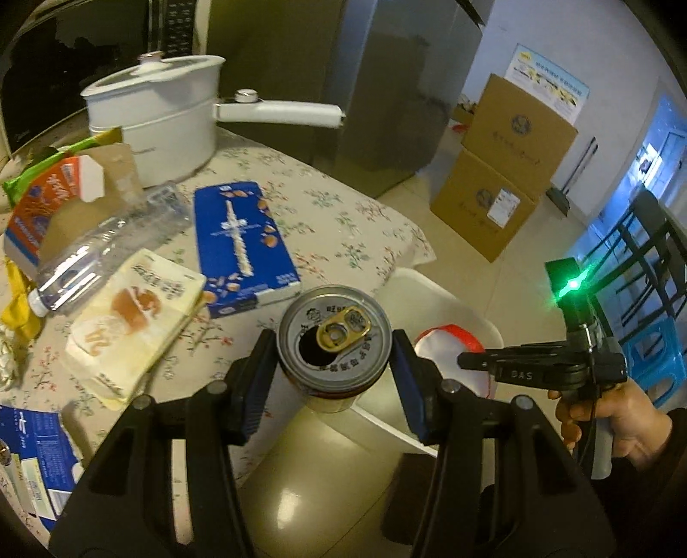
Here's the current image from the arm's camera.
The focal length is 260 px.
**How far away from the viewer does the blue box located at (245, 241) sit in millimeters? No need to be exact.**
Maybe 261 mm.

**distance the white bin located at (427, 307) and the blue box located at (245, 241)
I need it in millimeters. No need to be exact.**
Best guess: 292 mm.

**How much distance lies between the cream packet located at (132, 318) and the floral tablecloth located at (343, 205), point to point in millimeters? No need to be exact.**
roughly 300 mm

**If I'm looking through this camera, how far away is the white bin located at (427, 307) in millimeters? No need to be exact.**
That's 400 mm.

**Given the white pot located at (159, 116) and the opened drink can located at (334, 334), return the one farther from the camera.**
The white pot is deeper.

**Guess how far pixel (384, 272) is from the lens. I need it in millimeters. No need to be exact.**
Pixel (384, 272) sits about 304 mm away.

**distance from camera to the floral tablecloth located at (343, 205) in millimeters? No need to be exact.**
The depth is 370 mm.

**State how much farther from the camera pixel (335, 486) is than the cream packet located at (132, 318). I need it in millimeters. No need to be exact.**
It's 198 mm deeper.

